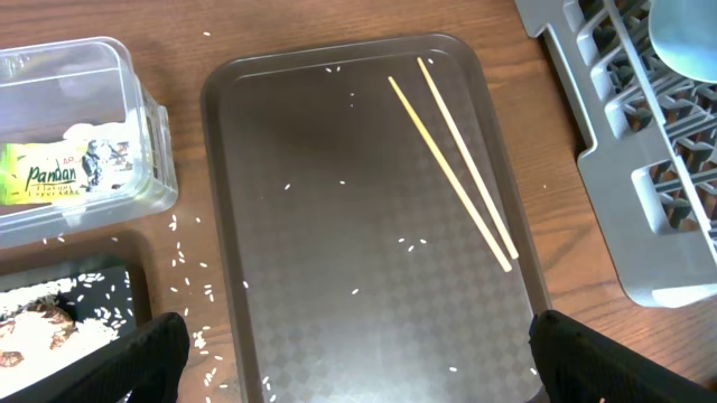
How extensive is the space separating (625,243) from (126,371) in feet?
1.42

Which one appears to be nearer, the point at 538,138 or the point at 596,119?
the point at 596,119

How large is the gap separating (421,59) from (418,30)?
0.133ft

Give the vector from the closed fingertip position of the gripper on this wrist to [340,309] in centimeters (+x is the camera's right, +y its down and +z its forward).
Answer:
(-2.0, 7.0, 25.3)

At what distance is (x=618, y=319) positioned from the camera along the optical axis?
1.233ft

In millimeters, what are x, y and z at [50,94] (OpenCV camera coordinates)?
(-274, -95, 318)

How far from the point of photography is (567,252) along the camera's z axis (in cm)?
38.5

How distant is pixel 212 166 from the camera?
14.31 inches

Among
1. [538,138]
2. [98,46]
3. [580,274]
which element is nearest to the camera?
[98,46]

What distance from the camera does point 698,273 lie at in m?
0.30

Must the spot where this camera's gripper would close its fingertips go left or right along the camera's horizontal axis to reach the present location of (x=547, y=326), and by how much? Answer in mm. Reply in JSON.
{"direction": "right", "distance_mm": 47}

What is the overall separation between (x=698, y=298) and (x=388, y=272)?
0.31 metres

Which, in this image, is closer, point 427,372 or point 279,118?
point 427,372

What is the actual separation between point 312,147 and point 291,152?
0.02 meters

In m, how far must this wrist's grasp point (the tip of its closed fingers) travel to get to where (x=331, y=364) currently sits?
0.27

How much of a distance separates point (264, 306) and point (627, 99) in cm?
39.6

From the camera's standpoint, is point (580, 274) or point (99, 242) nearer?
point (99, 242)

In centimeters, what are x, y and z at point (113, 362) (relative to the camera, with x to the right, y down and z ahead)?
(-4.6, 3.0, 6.7)

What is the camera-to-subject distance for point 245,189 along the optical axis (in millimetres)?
363

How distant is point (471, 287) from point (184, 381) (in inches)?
11.13

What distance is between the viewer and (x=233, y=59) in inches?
15.25

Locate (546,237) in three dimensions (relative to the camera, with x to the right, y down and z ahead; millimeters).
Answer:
(196, 39, 385)

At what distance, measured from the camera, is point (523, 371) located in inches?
13.89

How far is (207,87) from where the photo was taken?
0.38 m

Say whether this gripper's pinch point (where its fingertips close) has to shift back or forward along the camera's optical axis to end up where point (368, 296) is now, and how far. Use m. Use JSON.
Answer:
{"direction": "forward", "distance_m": 0.258}

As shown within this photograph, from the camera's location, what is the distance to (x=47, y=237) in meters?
0.34

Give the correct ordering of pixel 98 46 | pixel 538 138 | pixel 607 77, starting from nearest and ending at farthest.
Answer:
pixel 98 46 < pixel 607 77 < pixel 538 138
